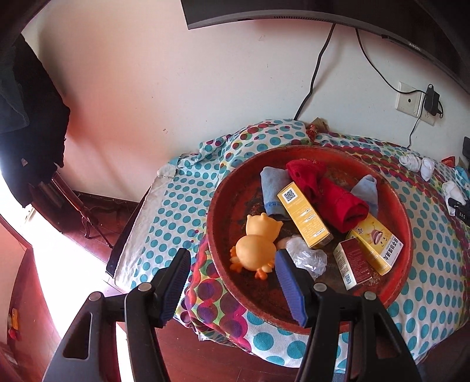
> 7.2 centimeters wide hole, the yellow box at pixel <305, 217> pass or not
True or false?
true
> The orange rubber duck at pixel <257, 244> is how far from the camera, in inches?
roughly 8.1 inches
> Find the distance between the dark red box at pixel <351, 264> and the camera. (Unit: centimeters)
roughly 17.7 centimeters
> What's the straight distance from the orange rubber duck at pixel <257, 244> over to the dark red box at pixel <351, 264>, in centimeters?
roughly 12.4 centimeters
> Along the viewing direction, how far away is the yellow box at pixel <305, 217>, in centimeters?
roughly 20.6 centimeters
